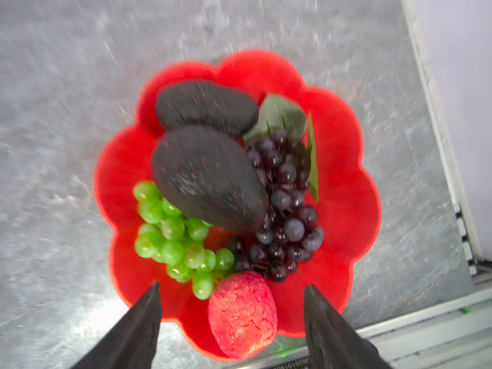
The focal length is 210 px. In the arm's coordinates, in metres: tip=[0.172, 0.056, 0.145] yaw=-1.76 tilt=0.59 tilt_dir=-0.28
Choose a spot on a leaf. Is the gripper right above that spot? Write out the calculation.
Leaf: at (314, 168)
Spot straight below the gripper: (221, 252)
Gap right in the image ~ 0.079 m
Gap up in the image ~ 0.069 m
Image right, in the arm's axes = (cos(yaw), sin(yaw)) = (cos(-1.76), sin(-1.76)) = (-0.188, -0.982)
Image up, in the arm's axes = (-sin(yaw), cos(yaw)) = (0.982, -0.188)
Move = gap right * image right + gap up * image up = 0.079 * (-0.188, -0.982) + 0.069 * (0.982, -0.188) = (0.053, -0.091) m
Target = tip + move = (0.172, 0.056) + (0.053, -0.091) = (0.225, -0.035) m
Distance to move = sqrt(0.053**2 + (-0.091)**2) = 0.105 m
Lined up (within 0.02 m)? 0.105 >= 0.02, so no
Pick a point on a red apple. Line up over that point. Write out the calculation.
Red apple: at (242, 315)
Spot straight below the gripper: (221, 252)
Gap right in the image ~ 0.014 m
Gap up in the image ~ -0.034 m
Image right, in the arm's axes = (cos(yaw), sin(yaw)) = (cos(-1.76), sin(-1.76)) = (-0.188, -0.982)
Image up, in the arm's axes = (-sin(yaw), cos(yaw)) = (0.982, -0.188)
Move = gap right * image right + gap up * image up = 0.014 * (-0.188, -0.982) + (-0.034) * (0.982, -0.188) = (-0.036, -0.007) m
Target = tip + move = (0.172, 0.056) + (-0.036, -0.007) = (0.136, 0.049) m
Distance to move = sqrt((-0.036)**2 + (-0.007)**2) = 0.037 m
Lined up before the move (within 0.02 m)? 0.037 >= 0.02, so no
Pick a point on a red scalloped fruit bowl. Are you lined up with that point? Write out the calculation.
Red scalloped fruit bowl: at (349, 192)
Spot straight below the gripper: (221, 252)
Gap right in the image ~ 0.126 m
Gap up in the image ~ 0.051 m
Image right, in the arm's axes = (cos(yaw), sin(yaw)) = (cos(-1.76), sin(-1.76)) = (-0.188, -0.982)
Image up, in the arm's axes = (-sin(yaw), cos(yaw)) = (0.982, -0.188)
Move = gap right * image right + gap up * image up = 0.126 * (-0.188, -0.982) + 0.051 * (0.982, -0.188) = (0.026, -0.133) m
Target = tip + move = (0.172, 0.056) + (0.026, -0.133) = (0.198, -0.077) m
Distance to move = sqrt(0.026**2 + (-0.133)**2) = 0.136 m
Lined up (within 0.02 m)? 0.136 >= 0.02, so no
